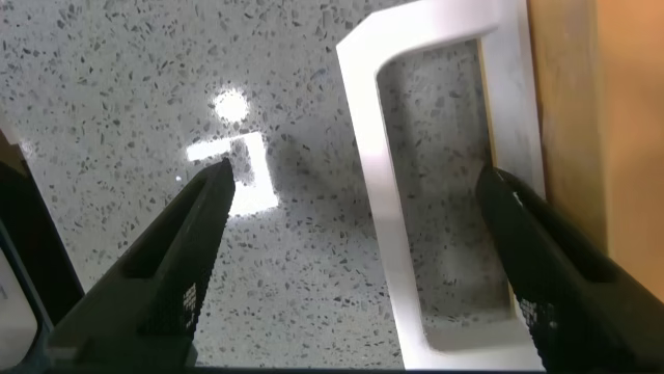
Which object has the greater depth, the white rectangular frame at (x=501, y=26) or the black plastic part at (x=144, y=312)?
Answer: The white rectangular frame.
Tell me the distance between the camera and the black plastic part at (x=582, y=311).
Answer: 2.8 inches.
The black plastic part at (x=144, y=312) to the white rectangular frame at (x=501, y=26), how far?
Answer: 5.2 inches.
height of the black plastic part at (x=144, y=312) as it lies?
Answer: 4.4 inches.
